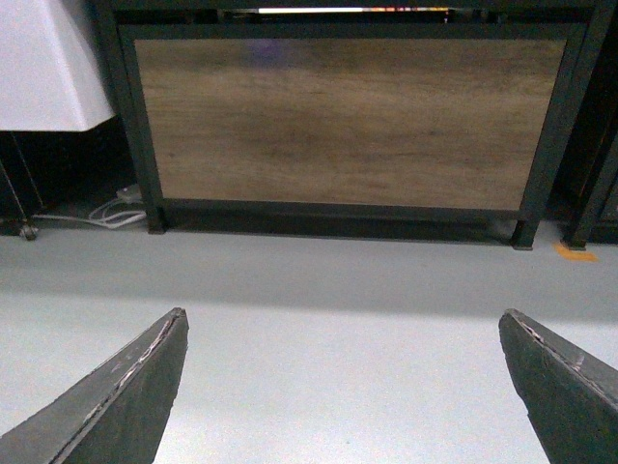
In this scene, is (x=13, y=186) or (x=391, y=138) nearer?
(x=391, y=138)

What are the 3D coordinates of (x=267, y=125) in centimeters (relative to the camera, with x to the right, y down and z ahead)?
(-10.2, -27.4, 94.4)

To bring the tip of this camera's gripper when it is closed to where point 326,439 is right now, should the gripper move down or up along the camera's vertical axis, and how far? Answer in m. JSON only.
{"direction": "down", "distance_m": 0.303}

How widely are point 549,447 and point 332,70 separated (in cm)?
89.0

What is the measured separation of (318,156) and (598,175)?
73.9 centimetres

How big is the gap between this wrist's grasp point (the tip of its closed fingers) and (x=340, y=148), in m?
0.893

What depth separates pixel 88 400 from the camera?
0.067 meters

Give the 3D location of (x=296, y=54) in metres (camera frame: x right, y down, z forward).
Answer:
(-0.028, -0.408, 0.857)

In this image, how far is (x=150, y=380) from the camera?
0.080m

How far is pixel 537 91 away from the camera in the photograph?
85.3 cm

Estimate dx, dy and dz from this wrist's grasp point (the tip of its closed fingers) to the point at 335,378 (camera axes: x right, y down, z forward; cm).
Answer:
(4.1, 24.1, 61.4)

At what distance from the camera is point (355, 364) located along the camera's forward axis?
74.2 cm

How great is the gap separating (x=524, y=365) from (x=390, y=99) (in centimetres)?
87.9

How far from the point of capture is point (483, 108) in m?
0.880

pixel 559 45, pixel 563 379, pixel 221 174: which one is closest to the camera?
pixel 563 379

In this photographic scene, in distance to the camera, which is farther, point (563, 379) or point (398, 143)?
point (398, 143)

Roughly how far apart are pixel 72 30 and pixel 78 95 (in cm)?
13.9

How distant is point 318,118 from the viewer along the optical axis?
92.3 cm

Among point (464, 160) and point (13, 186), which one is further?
point (13, 186)

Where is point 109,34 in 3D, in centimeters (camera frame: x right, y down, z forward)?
(-46.2, -46.8, 88.0)

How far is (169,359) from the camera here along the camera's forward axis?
8.8 centimetres

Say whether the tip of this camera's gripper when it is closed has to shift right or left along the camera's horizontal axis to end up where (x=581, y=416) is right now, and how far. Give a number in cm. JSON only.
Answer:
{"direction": "right", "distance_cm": 4.5}

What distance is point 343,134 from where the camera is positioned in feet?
3.079

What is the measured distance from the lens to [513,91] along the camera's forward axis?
857mm

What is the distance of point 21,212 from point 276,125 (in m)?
0.897

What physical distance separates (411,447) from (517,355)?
60.0 cm

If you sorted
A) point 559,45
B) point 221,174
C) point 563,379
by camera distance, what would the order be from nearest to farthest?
1. point 563,379
2. point 559,45
3. point 221,174
